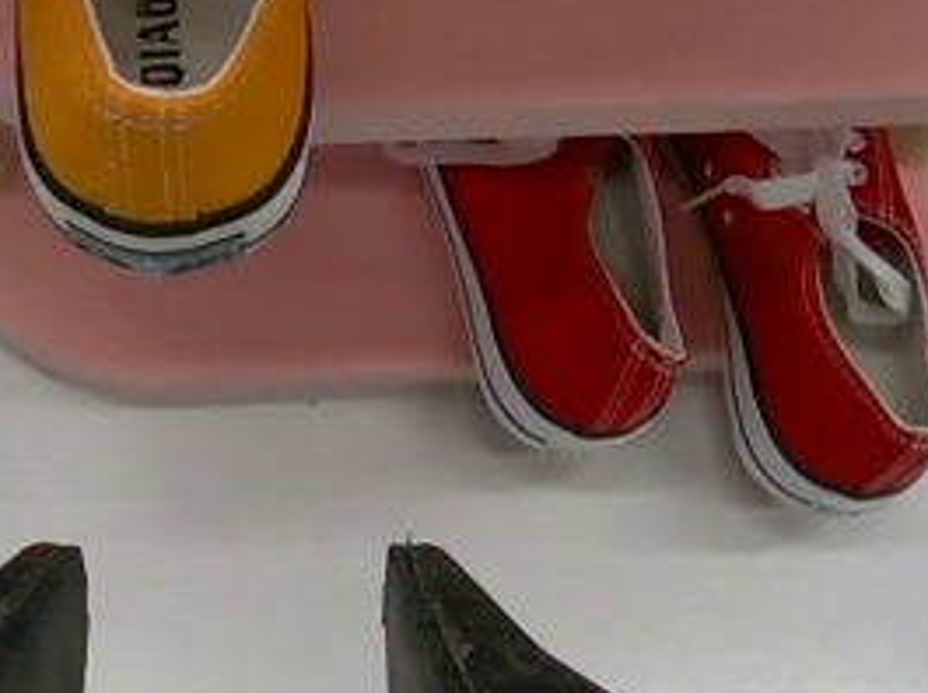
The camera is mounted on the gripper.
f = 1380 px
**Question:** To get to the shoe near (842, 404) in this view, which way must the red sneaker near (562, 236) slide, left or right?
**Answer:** right

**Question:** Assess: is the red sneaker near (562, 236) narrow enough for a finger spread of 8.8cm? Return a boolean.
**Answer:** true

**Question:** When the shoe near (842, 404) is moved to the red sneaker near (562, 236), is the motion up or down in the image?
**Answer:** up

